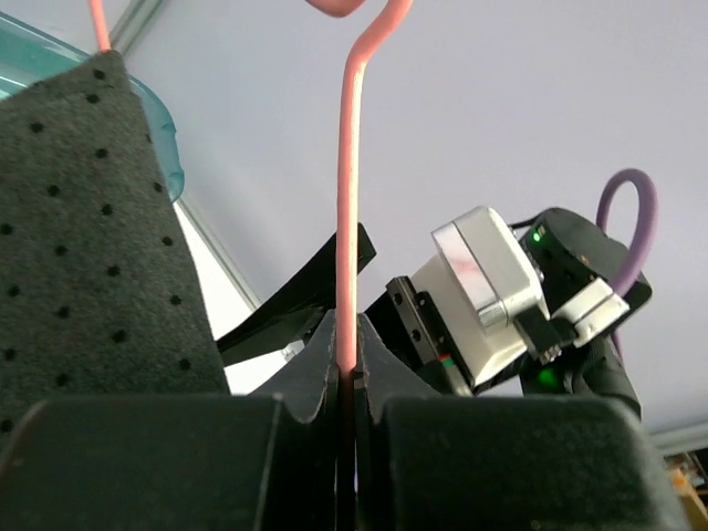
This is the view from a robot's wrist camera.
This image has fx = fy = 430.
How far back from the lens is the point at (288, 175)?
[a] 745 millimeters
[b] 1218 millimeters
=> [a] 745 millimeters
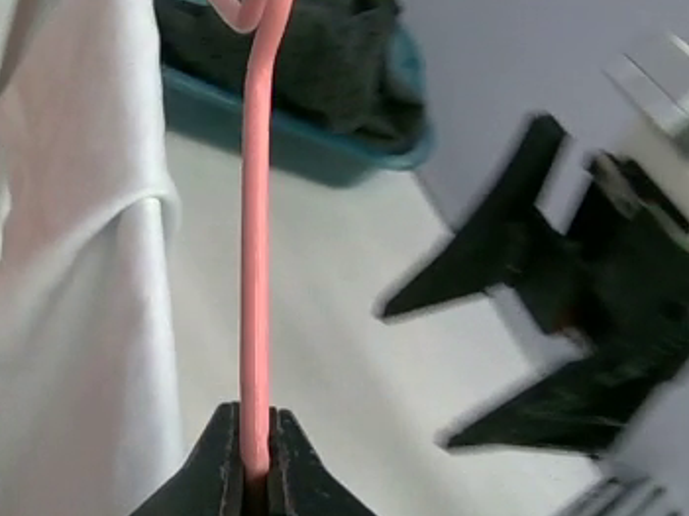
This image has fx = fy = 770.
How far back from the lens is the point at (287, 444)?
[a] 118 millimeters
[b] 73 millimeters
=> [a] 118 millimeters
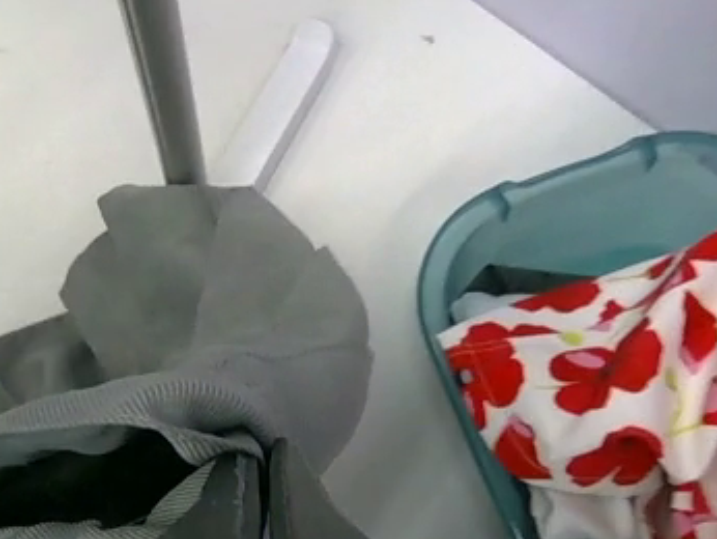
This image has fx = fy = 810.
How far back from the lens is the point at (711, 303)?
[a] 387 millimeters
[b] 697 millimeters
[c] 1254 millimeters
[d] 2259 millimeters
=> [a] 387 millimeters
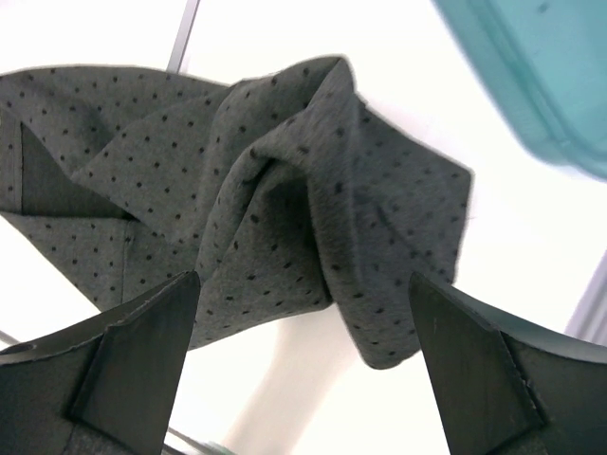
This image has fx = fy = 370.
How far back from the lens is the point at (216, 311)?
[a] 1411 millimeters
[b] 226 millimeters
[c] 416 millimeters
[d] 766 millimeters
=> [b] 226 millimeters
